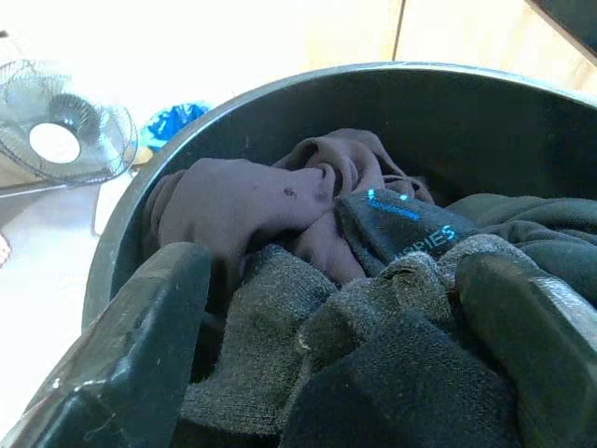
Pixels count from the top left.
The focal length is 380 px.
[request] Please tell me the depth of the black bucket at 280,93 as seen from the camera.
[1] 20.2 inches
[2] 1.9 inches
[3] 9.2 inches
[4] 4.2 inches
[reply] [3]
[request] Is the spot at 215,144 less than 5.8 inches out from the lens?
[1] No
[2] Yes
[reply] [1]
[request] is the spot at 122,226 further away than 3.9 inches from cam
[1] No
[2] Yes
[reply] [2]
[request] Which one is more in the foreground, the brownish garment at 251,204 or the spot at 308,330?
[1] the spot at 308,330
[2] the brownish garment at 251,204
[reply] [1]
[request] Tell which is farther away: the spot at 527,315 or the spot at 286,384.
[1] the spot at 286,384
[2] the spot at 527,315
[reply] [1]
